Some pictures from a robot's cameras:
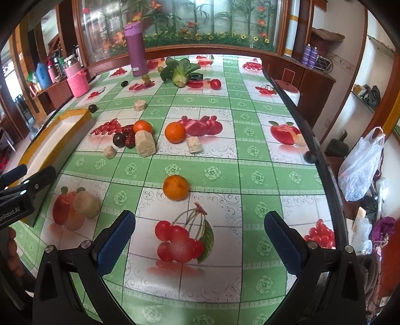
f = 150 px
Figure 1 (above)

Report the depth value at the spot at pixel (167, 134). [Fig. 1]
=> ~24.2cm
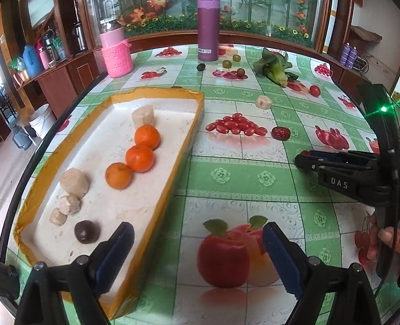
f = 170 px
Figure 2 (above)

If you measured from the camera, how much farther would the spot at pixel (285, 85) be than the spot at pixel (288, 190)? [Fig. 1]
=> ~78.5cm
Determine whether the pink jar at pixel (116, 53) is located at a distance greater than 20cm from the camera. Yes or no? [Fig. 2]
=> yes
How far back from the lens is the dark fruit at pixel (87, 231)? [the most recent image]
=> ~14.1cm
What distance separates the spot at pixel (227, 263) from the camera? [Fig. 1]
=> ~14.7cm
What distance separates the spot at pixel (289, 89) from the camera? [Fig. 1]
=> ~93.5cm
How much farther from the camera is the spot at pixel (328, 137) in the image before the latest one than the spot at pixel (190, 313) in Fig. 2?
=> 82.7cm
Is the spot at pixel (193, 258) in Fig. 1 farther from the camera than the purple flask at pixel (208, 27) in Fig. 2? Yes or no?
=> no
